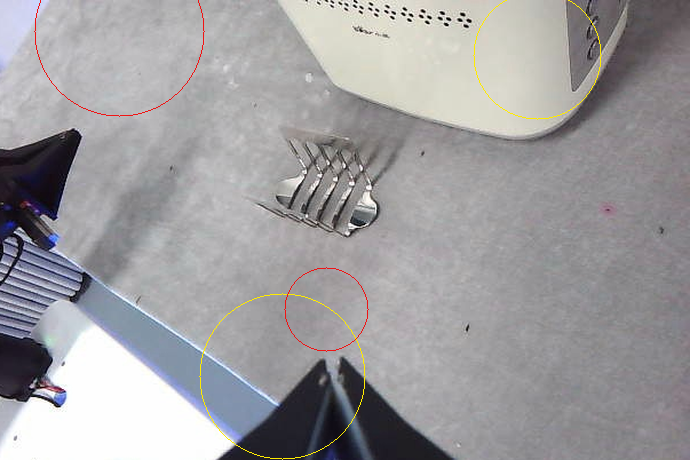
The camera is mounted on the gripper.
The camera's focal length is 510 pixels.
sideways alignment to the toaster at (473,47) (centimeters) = 8.8 right
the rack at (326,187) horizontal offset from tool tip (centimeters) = 0.6 left
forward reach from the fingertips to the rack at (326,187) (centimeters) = 39.0
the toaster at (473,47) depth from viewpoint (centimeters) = 32.9
